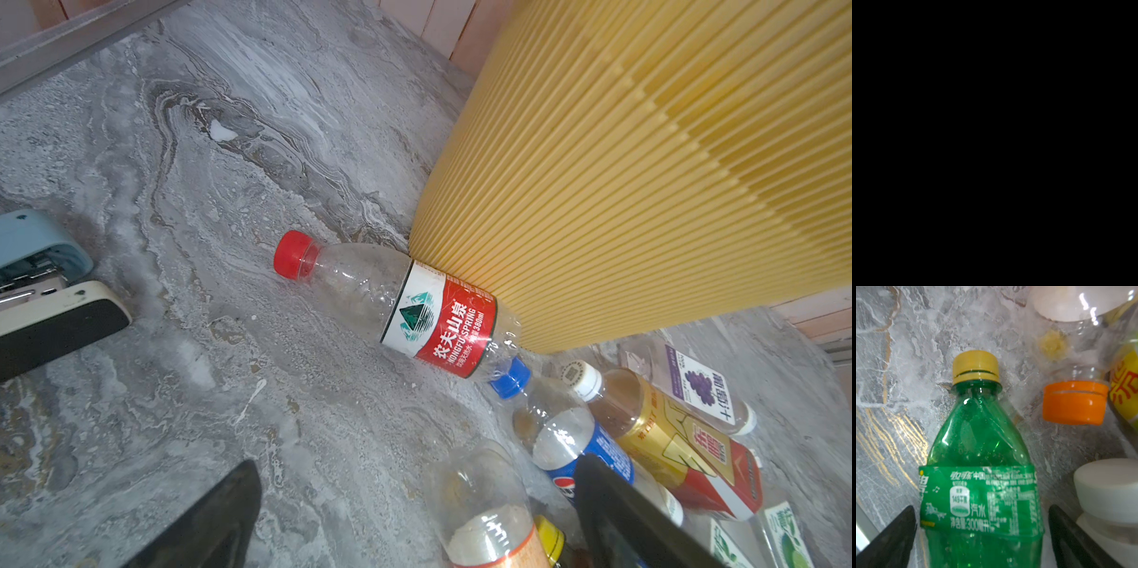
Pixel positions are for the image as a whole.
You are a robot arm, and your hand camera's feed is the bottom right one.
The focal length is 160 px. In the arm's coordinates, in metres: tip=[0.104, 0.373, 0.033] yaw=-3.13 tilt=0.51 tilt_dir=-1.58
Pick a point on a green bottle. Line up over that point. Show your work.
Green bottle: pixel (979, 457)
Where the gripper would land: (979, 514)
Error right in the picture ≈ 0.000 m
Error up in the picture ≈ 0.033 m
Picture right, in the arm's axes = (cos(yaw), sin(yaw)) = (cos(-3.13), sin(-3.13)) = (-1.000, -0.012)
Picture up, in the arm's axes = (-sin(yaw), cos(yaw)) = (0.012, -1.000)
Move = error right × picture right + error up × picture up = 0.000 × (-1.000, -0.012) + 0.033 × (0.012, -1.000) = (0.000, -0.033) m
New position = tip + move = (0.104, 0.373) + (0.000, -0.033) = (0.104, 0.340) m
Distance to move = √(0.000² + (-0.033)²) = 0.033 m
Already lined up (within 0.02 m)? 0.033 ≥ 0.02, so no
